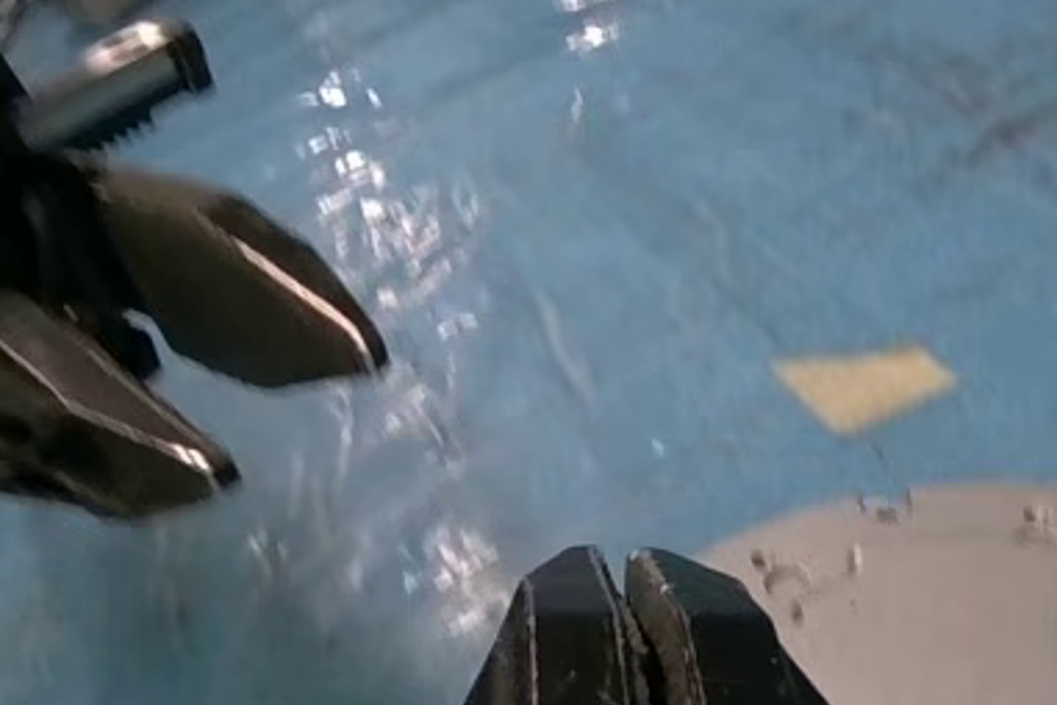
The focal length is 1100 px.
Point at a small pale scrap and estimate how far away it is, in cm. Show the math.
Location: (850, 392)
Endpoints: (801, 399), (955, 381)
Size in the image = sqrt((955 - 801)^2 + (399 - 381)^2) = 155 px
Real size ≈ 2.9 cm
Distance from the camera = focal length * real size / size in the image = 1100 * 2.9 / 155 = 20.6 cm
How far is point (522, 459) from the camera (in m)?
0.240
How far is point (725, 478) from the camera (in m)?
0.211
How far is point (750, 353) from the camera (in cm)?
23.4
